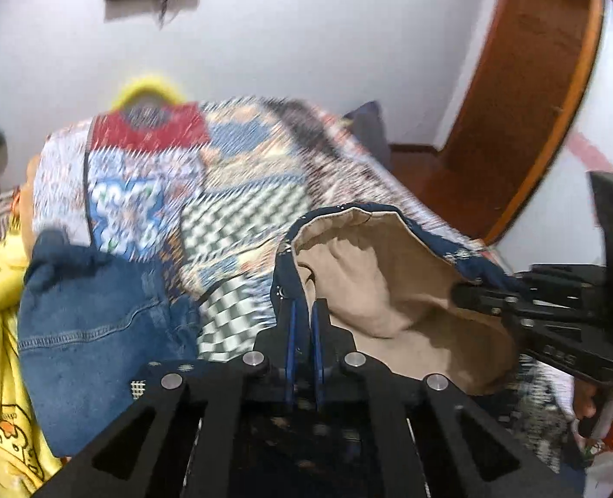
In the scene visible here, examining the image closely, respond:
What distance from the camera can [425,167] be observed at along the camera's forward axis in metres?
1.774

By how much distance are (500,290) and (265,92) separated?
4.357 feet

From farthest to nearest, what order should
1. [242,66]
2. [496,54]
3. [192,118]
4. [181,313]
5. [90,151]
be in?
1. [496,54]
2. [242,66]
3. [192,118]
4. [90,151]
5. [181,313]

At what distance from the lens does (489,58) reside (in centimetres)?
119.1

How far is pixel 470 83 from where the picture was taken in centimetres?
142.7

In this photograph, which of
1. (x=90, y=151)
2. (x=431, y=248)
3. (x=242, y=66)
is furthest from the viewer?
(x=242, y=66)

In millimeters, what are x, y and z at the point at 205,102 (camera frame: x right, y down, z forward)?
(-242, -349, 532)

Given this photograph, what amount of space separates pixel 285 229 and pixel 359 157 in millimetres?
330

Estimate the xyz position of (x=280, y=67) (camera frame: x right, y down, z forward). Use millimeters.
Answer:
(-127, -881, 1063)

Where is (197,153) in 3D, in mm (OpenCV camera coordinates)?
(-199, -173, 433)

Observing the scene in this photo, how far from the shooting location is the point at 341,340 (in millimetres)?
90

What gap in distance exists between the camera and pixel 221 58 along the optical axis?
0.915 m

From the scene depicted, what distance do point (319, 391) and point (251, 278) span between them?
21.7 cm

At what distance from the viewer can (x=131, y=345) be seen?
9.15 inches

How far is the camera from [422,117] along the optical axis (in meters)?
1.680

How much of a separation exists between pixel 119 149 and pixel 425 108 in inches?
76.98

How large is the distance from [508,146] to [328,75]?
1.327 meters

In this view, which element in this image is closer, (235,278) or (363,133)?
(235,278)

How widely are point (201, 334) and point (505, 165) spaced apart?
2036 mm

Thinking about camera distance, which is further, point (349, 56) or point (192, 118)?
point (349, 56)

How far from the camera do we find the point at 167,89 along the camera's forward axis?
89.7 cm

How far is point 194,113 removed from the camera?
48.3cm

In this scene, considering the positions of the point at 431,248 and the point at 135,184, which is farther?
the point at 135,184
